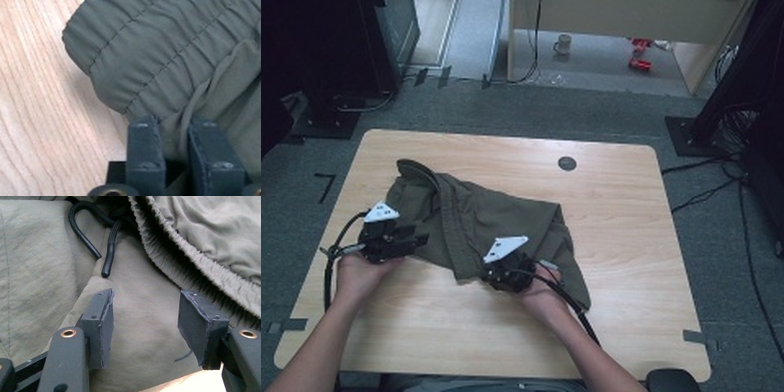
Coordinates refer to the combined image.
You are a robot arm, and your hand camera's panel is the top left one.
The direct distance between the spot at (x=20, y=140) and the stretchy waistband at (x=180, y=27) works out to 72 millimeters.
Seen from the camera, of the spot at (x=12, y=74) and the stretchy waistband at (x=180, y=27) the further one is the spot at (x=12, y=74).
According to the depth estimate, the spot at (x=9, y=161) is 121 millimeters from the camera.
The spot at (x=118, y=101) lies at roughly 108 millimeters from the camera.
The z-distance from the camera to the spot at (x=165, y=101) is 104 millimeters.
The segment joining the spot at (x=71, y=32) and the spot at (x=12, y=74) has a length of 46 millimeters.
